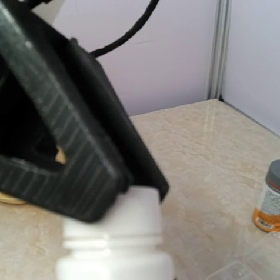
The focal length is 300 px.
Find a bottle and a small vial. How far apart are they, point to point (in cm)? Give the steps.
Bottle: at (275, 199), depth ≈ 39.5 cm
Small vial: at (114, 256), depth ≈ 6.8 cm
Gap across the image ≈ 24.0 cm
Depth gap = 39.5 − 6.8 = 32.7 cm
Straight-line distance = √(gap across the image² + depth gap²) = √(24.0² + 32.7²) = 40.6 cm
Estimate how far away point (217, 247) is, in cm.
41.3
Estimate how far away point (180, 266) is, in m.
0.39
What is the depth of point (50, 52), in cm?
8.3
